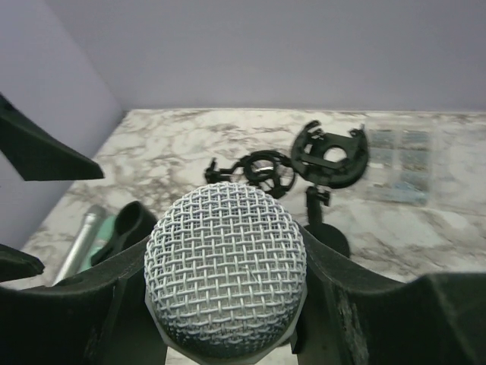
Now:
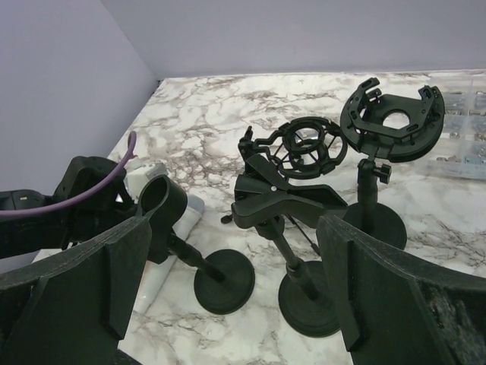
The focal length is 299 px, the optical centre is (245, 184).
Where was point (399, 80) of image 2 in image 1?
[342, 117]
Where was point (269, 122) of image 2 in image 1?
[232, 152]
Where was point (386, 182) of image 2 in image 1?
[328, 204]
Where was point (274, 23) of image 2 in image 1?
[235, 66]
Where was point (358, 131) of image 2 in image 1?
[304, 163]
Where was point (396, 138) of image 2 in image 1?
[333, 169]
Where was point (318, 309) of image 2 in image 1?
hidden
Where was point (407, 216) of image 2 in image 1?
[351, 234]
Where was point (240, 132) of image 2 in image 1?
[204, 162]
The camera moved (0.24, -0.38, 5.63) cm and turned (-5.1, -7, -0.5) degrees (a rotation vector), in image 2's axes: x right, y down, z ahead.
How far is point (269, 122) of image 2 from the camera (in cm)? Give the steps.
Match in image 1: (232, 152)
Lens distortion: small
Without the rotation = (232, 152) rotated by (5.1, 7, 0.5) degrees = (269, 125)
Parallax in y = 125 - 122 = 3 px, too small to triangulate
Depth ≈ 69.4 cm
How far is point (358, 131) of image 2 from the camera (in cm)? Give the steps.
Match in image 1: (304, 163)
Lens distortion: small
Without the rotation = (304, 163) rotated by (5.1, 7, 0.5) degrees = (344, 136)
Parallax in x = 344 - 358 = -14 px
Pixels from centre = 344 - 245 = 99 px
Depth = (focal length × move right - pixels from centre × move ahead) / parallax = (299 × 0.24 - 99 × 5.63) / (-14) = (71.76 - 557.37) / (-14) = -485.61 / (-14) = 34.7 cm
